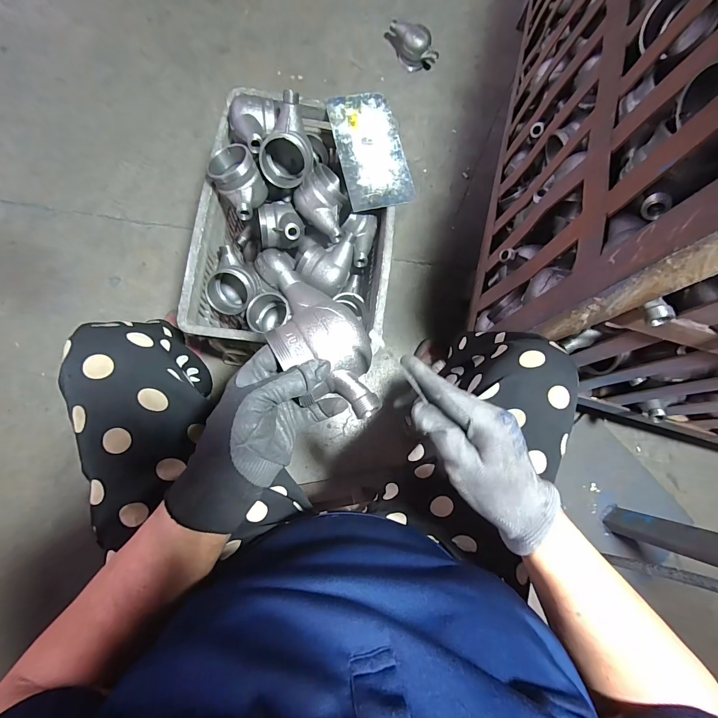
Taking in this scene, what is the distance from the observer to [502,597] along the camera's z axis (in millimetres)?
249

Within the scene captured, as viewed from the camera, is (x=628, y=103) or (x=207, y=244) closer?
(x=628, y=103)

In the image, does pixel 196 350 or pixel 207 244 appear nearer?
pixel 207 244

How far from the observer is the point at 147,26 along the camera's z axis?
1.165m

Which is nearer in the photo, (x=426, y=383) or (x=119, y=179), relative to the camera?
(x=426, y=383)

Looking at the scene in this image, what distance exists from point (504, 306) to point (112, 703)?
66.9cm

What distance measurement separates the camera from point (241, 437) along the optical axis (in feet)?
0.818

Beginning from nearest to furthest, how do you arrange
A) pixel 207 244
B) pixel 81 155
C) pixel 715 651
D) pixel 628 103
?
pixel 628 103, pixel 207 244, pixel 715 651, pixel 81 155

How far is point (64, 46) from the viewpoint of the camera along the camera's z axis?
3.758 feet

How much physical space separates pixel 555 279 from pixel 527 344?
0.170 meters

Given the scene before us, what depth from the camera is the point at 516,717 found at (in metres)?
0.155

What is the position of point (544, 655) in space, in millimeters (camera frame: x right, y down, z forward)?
(115, 185, 217)

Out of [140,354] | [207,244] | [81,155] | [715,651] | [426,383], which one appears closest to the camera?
[426,383]

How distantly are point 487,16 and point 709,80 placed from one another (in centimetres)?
130.0

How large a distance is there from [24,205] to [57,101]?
36.6 centimetres

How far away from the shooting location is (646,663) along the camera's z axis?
10.34 inches

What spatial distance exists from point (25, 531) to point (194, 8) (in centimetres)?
162.4

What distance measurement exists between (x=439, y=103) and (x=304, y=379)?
1.271 metres

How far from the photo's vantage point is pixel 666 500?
0.882m

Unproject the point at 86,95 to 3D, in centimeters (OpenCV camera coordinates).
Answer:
(-85.6, -82.9, 109.8)

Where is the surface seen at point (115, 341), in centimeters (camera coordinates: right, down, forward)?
(-26.6, -1.9, 38.2)

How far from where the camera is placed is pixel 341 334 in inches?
11.95

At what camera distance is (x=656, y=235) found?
33.2cm
